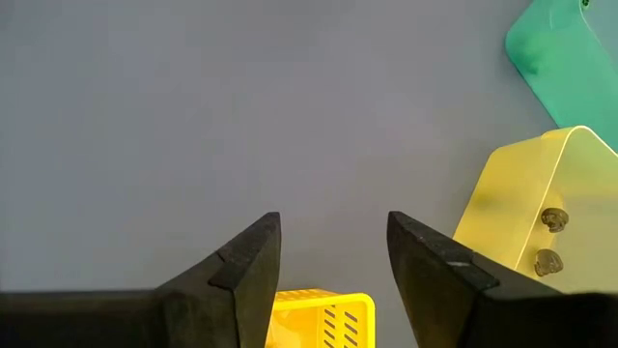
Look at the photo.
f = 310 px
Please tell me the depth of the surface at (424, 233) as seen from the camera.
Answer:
It's roughly 86 mm from the lens.
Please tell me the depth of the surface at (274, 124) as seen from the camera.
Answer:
It's roughly 221 mm from the lens.
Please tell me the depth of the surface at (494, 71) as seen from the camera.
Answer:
It's roughly 282 mm from the lens.
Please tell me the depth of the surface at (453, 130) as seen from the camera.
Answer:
It's roughly 266 mm from the lens.
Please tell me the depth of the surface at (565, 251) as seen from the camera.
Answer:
It's roughly 283 mm from the lens.
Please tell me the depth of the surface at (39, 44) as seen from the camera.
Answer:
It's roughly 181 mm from the lens.
